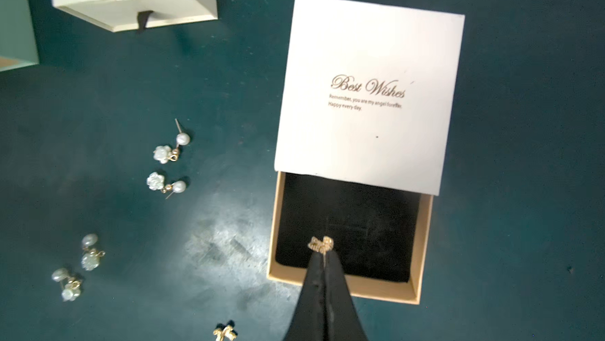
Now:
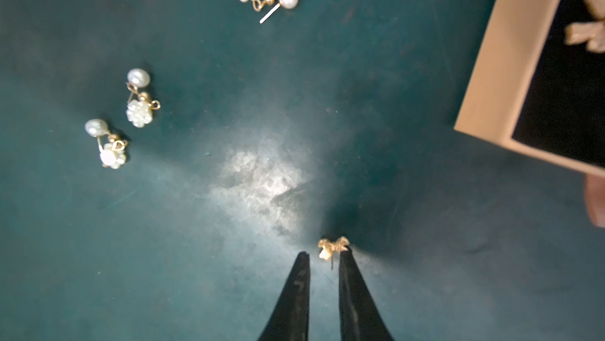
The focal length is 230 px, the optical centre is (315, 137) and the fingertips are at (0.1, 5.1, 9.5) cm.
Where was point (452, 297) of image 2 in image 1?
out of view
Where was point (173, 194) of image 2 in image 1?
[117, 311]
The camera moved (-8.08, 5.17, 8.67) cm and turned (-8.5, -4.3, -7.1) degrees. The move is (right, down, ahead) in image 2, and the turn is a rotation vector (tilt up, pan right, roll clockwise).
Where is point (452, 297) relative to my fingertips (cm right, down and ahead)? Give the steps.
In image 1: out of view, so can't triangulate
Estimated depth ≈ 11.0 cm
Right of the camera ≈ 6.6 cm
Down from the camera ≈ 7.1 cm
Offset = (right, down, depth) - fingertips = (6.6, 7.1, 11.0) - (0.1, 5.1, 9.5) = (6.5, 2.0, 1.5) cm
Between the fingers? no
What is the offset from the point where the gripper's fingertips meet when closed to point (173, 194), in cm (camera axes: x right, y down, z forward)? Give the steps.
In image 1: (117, 311)
Lens distortion: small, but non-square pixels can throw off triangulation
Estimated depth ≈ 12.3 cm
Right of the camera = (x - centre x) * depth / focal length = (173 - 315) * 12.3 / 230 = -7.6 cm
Down from the camera = (y - centre y) * depth / focal length = (194 - 137) * 12.3 / 230 = 3.0 cm
Offset = (right, down, depth) - fingertips = (-7.6, 3.0, 12.3) - (0.1, 5.1, 9.5) = (-7.7, -2.1, 2.8) cm
Between the fingers? no
